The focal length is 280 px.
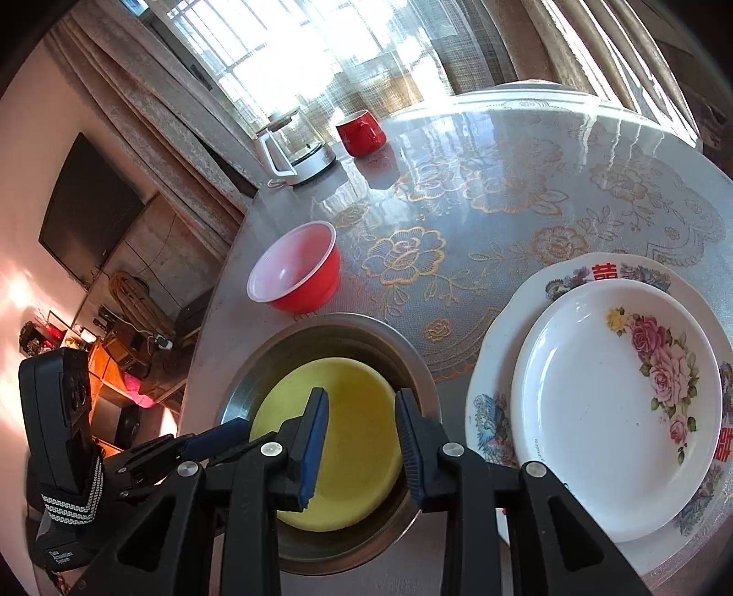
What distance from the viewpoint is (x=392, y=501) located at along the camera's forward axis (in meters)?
0.125

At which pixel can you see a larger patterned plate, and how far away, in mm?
(495,358), 144 mm

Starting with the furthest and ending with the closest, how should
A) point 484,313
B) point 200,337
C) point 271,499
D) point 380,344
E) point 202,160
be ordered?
point 202,160 > point 200,337 > point 484,313 > point 380,344 > point 271,499

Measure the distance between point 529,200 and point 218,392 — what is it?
1.371 feet

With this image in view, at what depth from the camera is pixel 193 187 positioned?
89.9 cm

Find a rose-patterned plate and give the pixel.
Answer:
(609, 404)

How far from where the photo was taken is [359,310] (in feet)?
0.877

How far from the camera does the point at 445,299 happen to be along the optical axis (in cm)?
22.9

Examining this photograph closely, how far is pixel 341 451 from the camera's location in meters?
0.156

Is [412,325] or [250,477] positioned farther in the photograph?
[412,325]

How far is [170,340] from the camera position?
1.459 metres

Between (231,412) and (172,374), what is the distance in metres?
1.461

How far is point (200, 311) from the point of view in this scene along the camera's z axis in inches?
52.43

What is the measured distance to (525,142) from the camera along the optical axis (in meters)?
0.310

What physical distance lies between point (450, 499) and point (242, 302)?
388 mm

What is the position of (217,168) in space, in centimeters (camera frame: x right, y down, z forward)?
(-50.7, -53.4, 79.7)

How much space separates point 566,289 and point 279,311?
0.294 metres

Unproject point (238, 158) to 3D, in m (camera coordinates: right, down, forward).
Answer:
(-0.442, -0.579, 0.822)

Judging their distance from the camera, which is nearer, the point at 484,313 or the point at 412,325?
the point at 484,313
